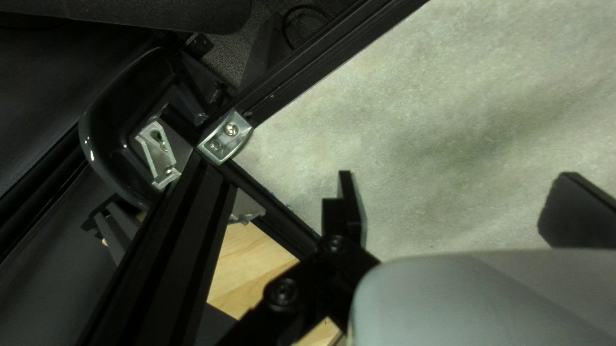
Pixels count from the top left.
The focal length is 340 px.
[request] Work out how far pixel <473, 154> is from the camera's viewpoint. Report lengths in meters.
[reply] I'd estimate 0.246 m.
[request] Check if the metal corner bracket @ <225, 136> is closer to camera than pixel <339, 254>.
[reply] no
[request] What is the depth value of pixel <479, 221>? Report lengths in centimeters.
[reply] 28.9 cm or so.
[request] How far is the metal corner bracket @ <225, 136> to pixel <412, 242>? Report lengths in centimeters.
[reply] Estimated: 18.8 cm.
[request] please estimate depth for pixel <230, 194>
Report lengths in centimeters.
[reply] I'd say 22.5 cm.
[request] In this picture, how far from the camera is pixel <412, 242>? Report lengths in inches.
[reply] Its depth is about 12.0 in.
